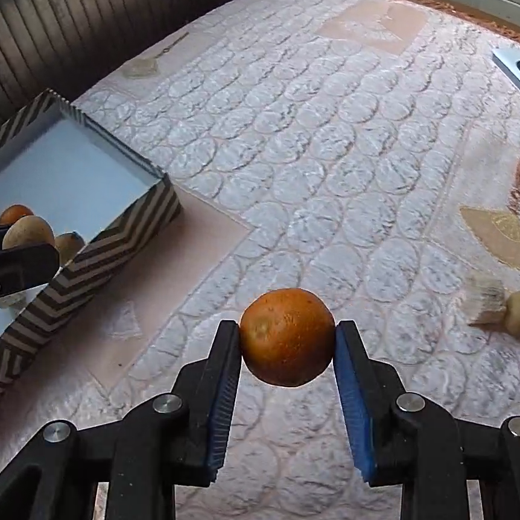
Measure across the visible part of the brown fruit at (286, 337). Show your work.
Real size ≈ 3.2 cm
Endpoints: (286, 289), (286, 386)
Apparent size = 386 - 289 = 97 px
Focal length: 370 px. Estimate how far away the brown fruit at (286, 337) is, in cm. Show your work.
Depth = focal length · real size / apparent size = 370 · 3.2 / 97 = 12.2 cm
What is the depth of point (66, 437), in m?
0.062
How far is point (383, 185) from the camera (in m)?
0.244
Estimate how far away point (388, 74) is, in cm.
31.5
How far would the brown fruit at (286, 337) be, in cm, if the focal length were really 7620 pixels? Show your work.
Depth = focal length · real size / apparent size = 7620 · 3.2 / 97 = 251.4 cm
